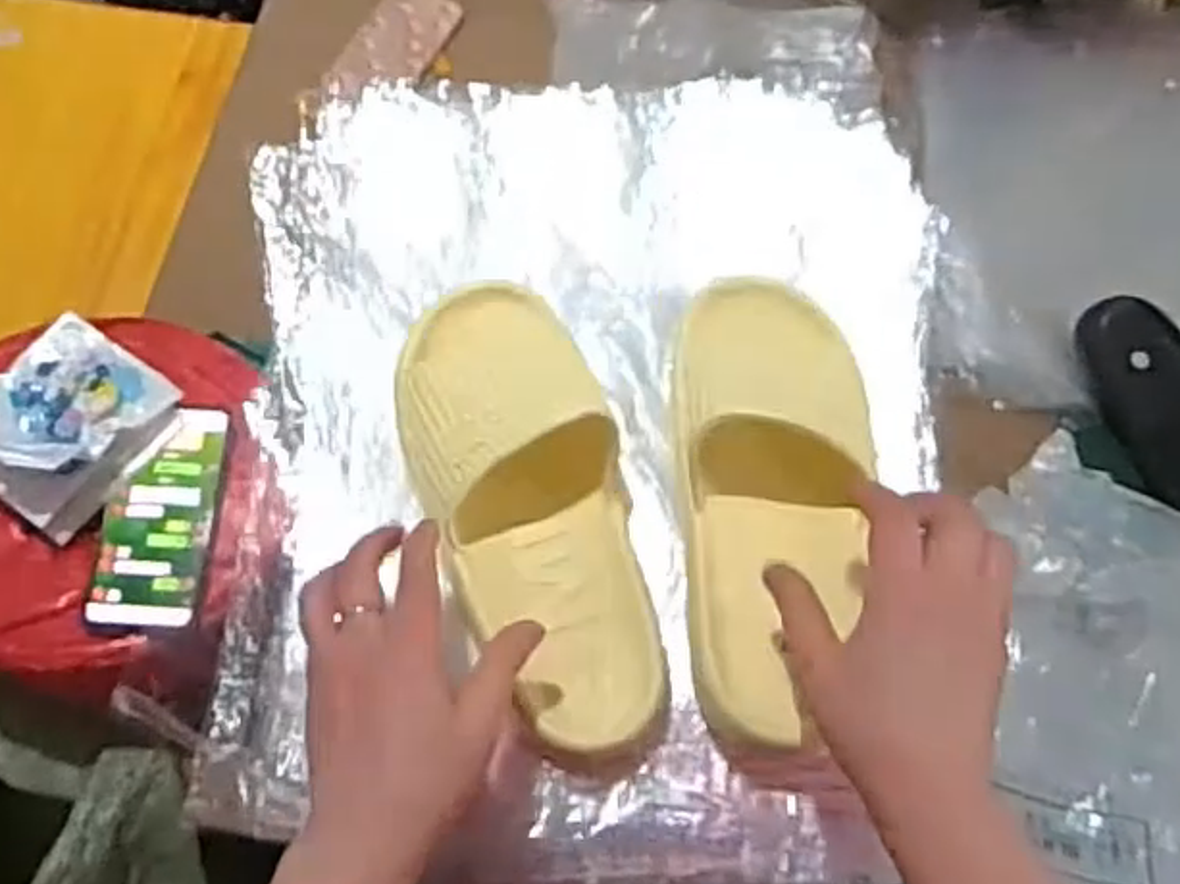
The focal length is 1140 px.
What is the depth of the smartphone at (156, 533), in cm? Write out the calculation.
Edges: (182, 409), (137, 630)
Actual size across the view ≈ 15.4 cm
Size in the image = √((182 - 137)² + (630 - 409)²) = 226 px
Distance = focal length · actual size / size in the image = 1140 · 15.4 / 226 = 77.7 cm
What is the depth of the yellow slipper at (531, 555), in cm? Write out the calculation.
Edges: (455, 292), (635, 754)
Actual size across the view ≈ 25.7 cm
Size in the image = √((635 - 455)² + (754 - 292)²) = 496 px
Distance = focal length · actual size / size in the image = 1140 · 25.7 / 496 = 59.1 cm
